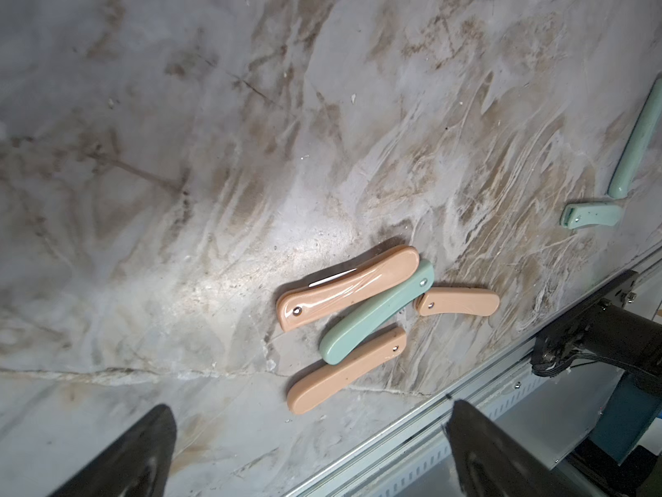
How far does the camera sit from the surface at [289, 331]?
Around 172 mm
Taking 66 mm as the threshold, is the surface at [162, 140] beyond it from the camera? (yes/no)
Yes
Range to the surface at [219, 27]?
Around 106 mm
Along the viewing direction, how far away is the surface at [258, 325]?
Around 159 mm
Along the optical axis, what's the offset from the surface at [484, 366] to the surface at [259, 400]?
Around -136 mm
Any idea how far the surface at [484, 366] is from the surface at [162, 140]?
Around 353 mm
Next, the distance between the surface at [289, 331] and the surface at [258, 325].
Around 22 mm
